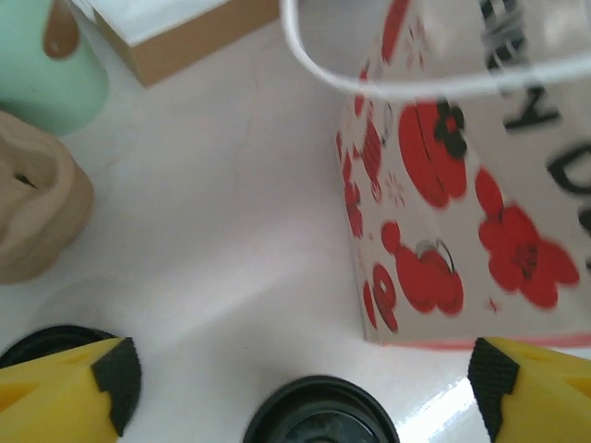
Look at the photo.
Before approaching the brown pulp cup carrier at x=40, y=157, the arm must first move 18.3 cm to the left and 0.3 cm up.
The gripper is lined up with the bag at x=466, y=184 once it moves 7.0 cm to the right and 2.0 cm up.
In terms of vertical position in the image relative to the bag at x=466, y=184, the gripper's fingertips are further down.
